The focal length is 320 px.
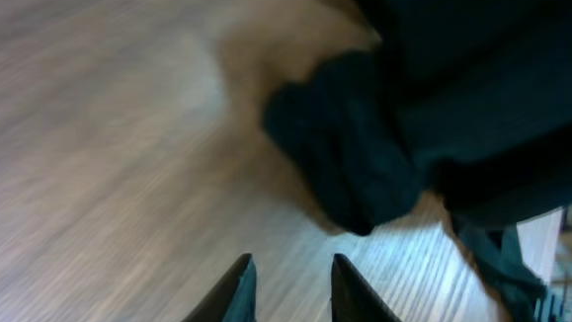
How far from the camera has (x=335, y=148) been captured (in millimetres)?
274

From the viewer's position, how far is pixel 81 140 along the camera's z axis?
0.632 ft

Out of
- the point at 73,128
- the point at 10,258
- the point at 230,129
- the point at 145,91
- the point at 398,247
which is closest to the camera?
the point at 10,258

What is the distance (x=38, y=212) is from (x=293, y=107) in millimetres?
182

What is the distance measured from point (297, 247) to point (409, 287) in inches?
4.75

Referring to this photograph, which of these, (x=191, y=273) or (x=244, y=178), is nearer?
(x=191, y=273)

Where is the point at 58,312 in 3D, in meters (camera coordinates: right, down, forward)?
(-0.120, 0.080, 0.173)

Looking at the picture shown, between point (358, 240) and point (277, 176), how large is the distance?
3.57 inches

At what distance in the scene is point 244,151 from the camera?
0.239m

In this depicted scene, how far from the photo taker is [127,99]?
0.685 ft

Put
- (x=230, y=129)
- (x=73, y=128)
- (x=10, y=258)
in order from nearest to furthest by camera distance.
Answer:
(x=10, y=258)
(x=73, y=128)
(x=230, y=129)

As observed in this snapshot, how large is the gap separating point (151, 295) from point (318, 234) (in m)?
0.124

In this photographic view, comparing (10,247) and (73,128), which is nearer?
(10,247)

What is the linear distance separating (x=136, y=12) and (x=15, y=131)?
0.107m

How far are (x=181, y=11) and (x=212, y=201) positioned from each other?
0.143 metres

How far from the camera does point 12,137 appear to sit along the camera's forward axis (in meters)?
0.178

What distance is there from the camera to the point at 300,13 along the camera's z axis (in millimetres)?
290

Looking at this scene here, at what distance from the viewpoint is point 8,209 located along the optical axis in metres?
0.172

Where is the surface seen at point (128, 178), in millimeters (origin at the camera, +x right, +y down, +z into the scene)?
(-97, 11, 200)

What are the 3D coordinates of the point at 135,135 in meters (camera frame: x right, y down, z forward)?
(-0.096, -0.016, 0.207)

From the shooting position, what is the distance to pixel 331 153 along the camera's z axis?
272mm

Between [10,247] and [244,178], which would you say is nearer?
[10,247]

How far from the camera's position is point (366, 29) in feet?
1.072
